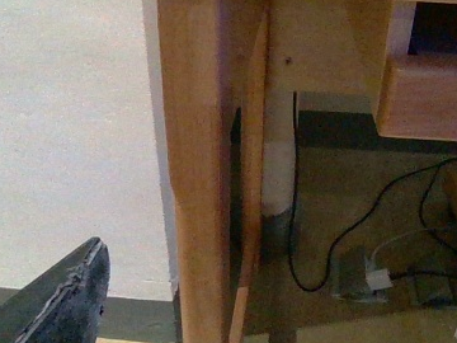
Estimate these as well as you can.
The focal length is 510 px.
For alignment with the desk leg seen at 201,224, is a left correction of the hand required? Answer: yes
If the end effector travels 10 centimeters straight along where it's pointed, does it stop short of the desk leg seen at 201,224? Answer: yes
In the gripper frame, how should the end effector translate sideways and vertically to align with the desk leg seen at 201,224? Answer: 5.5 centimeters to the left / 16.5 centimeters down
